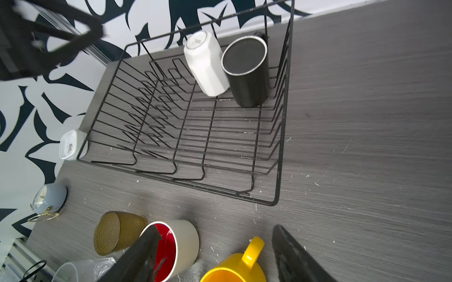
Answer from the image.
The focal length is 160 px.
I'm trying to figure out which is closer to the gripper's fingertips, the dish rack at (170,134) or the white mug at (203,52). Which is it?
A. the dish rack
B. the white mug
B.
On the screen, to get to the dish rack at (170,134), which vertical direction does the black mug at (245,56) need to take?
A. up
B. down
B.
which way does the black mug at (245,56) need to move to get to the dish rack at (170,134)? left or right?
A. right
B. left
B.
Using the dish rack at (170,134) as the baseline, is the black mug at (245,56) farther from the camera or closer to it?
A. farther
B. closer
B.
